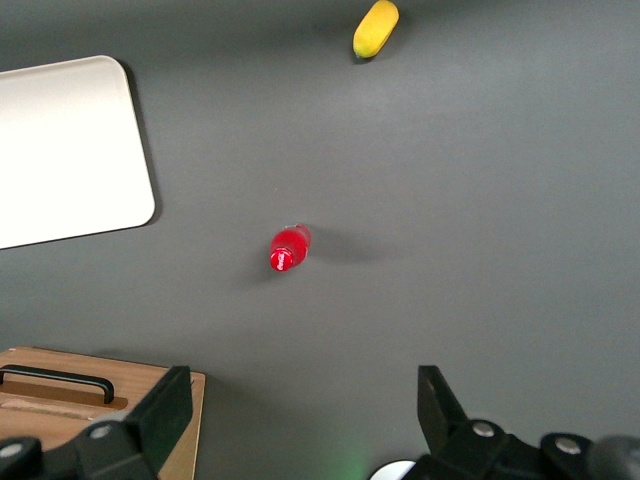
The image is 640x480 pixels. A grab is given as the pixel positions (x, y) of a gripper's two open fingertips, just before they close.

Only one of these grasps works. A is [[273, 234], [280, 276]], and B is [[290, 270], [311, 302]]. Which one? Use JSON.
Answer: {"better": "A", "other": "finger_hits_object"}

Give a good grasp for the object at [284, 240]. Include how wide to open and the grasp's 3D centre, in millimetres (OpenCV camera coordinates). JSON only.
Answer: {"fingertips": [[286, 229], [289, 279]], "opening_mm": 64, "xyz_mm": [-46, 18, 490]}

